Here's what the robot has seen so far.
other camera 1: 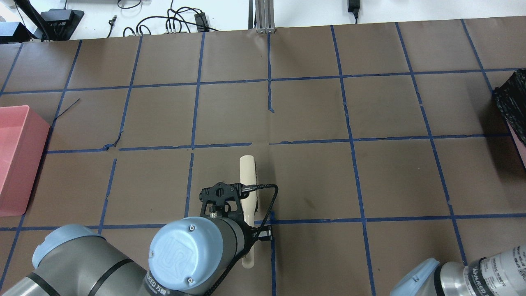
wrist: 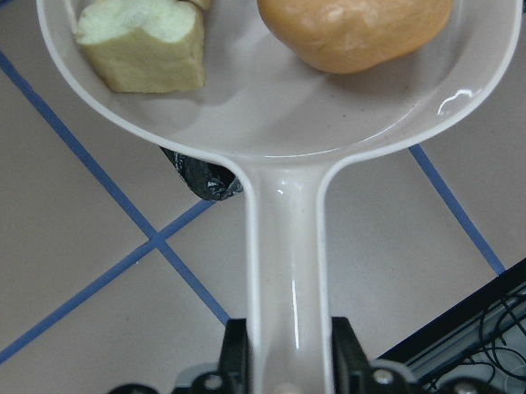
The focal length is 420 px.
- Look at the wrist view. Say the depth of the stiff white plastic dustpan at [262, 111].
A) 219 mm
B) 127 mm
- A
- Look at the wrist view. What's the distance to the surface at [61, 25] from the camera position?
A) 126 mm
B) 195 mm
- B
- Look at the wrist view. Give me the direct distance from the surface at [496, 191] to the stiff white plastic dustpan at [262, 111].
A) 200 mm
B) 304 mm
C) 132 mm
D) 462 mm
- B
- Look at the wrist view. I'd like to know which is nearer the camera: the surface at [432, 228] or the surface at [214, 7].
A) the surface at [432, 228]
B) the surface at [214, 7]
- B
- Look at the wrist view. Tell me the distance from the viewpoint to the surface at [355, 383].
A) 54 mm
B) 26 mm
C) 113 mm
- C
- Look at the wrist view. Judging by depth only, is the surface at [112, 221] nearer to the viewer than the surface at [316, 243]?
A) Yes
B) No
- B
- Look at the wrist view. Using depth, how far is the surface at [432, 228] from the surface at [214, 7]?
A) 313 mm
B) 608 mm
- A
